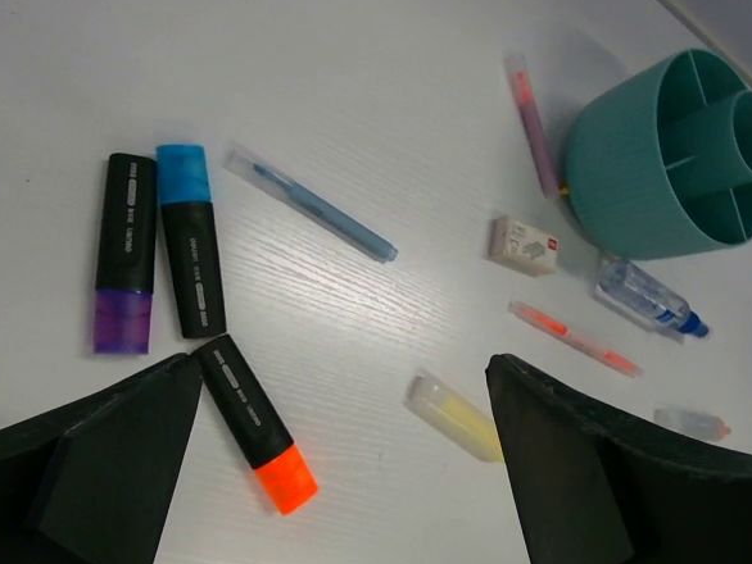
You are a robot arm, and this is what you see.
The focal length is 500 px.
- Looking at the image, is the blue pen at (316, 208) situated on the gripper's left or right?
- I'm going with left.
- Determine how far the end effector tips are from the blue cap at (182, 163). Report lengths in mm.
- roughly 174 millimetres
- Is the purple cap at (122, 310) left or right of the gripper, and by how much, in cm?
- 11.2 centimetres to the left.
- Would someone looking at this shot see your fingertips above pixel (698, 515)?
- Yes.
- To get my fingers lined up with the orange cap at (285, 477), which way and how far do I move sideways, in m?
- Probably 0.036 metres to the left.
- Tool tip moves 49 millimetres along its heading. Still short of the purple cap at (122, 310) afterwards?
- yes
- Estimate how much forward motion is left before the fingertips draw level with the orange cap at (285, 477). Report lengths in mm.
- It's 20 millimetres.
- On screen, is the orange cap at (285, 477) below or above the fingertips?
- In the picture, the orange cap at (285, 477) is below the fingertips.
